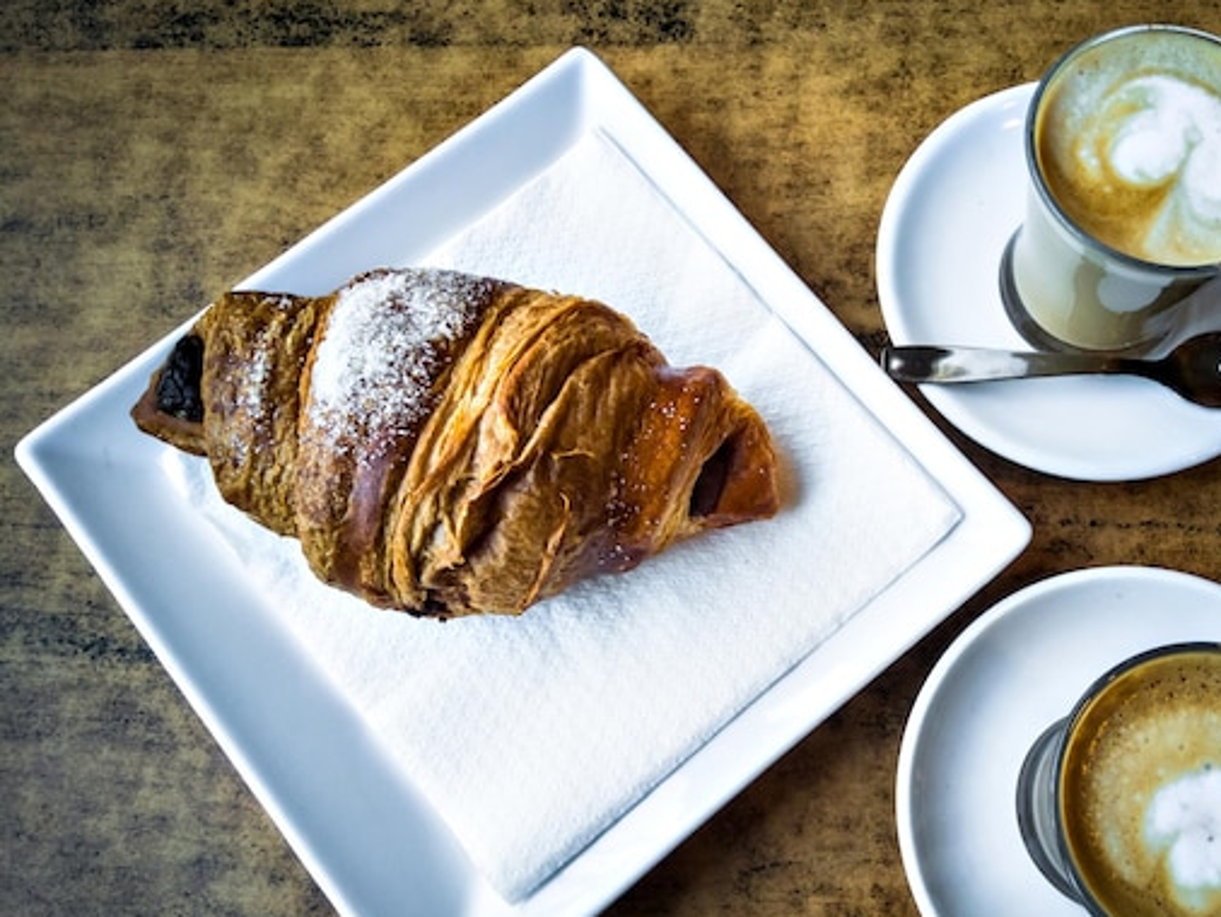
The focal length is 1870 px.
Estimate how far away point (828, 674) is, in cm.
51.5
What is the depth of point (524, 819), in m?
0.51
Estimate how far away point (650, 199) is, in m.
0.55
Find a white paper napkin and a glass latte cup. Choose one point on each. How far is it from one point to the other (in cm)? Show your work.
White paper napkin: pixel (652, 626), depth ≈ 52.4 cm
Glass latte cup: pixel (1207, 814), depth ≈ 45.7 cm
Gap across the image ≈ 14.5 cm
Depth gap = 52.4 − 45.7 = 6.7 cm
Straight-line distance = √(gap across the image² + depth gap²) = √(14.5² + 6.7²) = 16.0 cm
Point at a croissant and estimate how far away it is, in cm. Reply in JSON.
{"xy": [459, 435], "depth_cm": 48.4}
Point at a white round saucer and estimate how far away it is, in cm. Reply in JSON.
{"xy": [990, 838], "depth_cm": 51.5}
